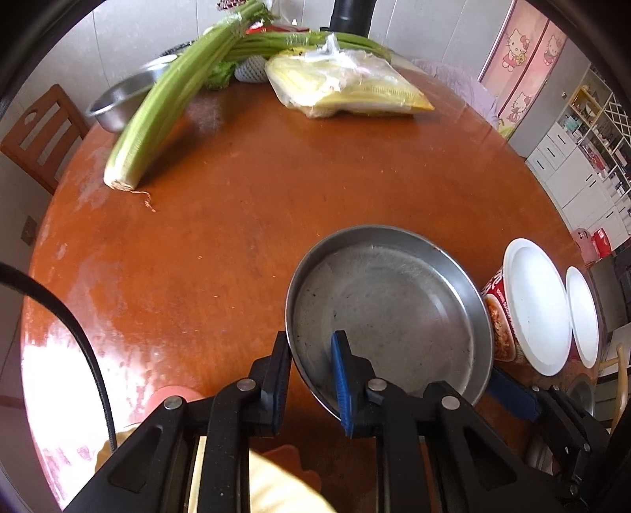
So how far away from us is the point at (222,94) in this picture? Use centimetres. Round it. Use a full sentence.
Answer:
Looking through the camera, the point at (222,94) is about 27 centimetres away.
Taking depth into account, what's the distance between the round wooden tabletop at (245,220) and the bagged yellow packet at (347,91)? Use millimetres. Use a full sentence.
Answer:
The straight-line distance between the round wooden tabletop at (245,220) and the bagged yellow packet at (347,91) is 187 millimetres.
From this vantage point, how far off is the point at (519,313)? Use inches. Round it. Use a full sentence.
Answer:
From the lens, the point at (519,313) is about 4 inches away.
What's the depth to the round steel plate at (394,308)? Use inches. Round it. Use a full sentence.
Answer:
The distance between the lens and the round steel plate at (394,308) is 6 inches.
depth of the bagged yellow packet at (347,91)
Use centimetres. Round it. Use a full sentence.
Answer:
The estimated depth of the bagged yellow packet at (347,91) from the camera is 21 centimetres.
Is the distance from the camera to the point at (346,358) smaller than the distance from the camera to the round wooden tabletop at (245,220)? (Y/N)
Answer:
Y
